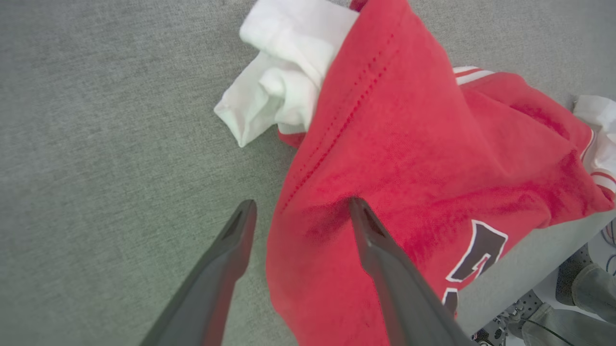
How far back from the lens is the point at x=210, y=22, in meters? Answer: 0.130
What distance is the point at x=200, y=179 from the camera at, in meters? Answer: 0.127
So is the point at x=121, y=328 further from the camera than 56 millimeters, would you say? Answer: yes
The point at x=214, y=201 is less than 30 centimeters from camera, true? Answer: yes
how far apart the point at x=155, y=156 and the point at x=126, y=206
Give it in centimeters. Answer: 2.9
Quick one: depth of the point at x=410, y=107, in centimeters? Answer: 9.6
